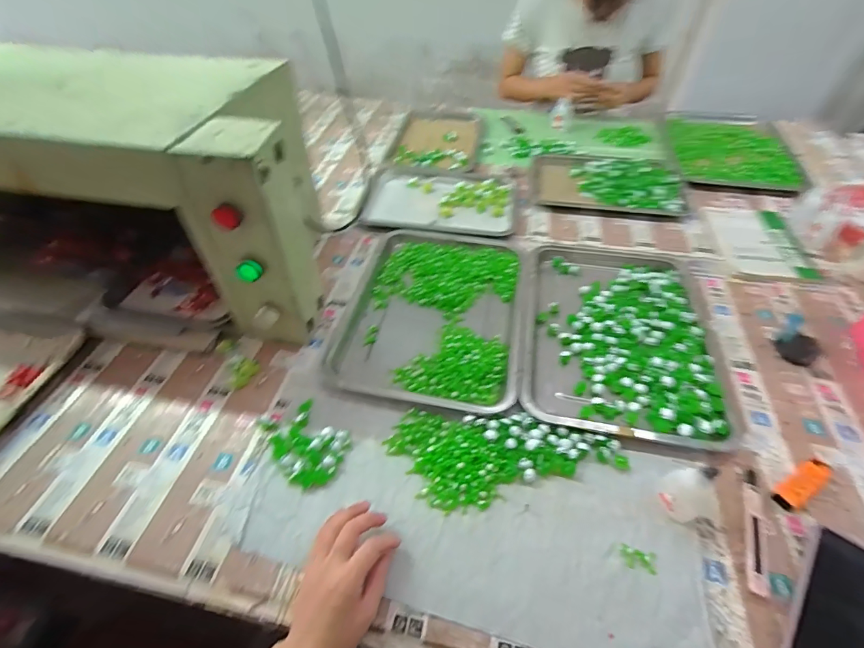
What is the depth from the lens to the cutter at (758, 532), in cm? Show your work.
Opposite edges: (750, 468), (758, 595)
Physical size across the view ≈ 13.2 cm
Size in pixels = √((758 - 750)² + (595 - 468)²) = 127 px
Focal length ≈ 410 px
Distance = focal length · physical size / size in pixels = 410 · 13.2 / 127 = 42.6 cm
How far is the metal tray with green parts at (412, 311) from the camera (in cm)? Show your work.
Opposite edges: (329, 337), (521, 337)
Physical size across the view ≈ 30.2 cm
Size in pixels = 521 - 329 = 192 px
Distance = focal length · physical size / size in pixels = 410 · 30.2 / 192 = 64.5 cm
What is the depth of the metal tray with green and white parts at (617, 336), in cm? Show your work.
Opposite edges: (519, 402), (738, 402)
Physical size across the view ≈ 32.4 cm
Size in pixels = 738 - 519 = 219 px
Distance = focal length · physical size / size in pixels = 410 · 32.4 / 219 = 60.7 cm
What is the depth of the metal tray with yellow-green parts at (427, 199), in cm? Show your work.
Opposite edges: (366, 202), (515, 214)
Physical size across the view ≈ 30.9 cm
Size in pixels = √((515 - 366)² + (214 - 202)²) = 149 px
Distance = focal length · physical size / size in pixels = 410 · 30.9 / 149 = 85.0 cm
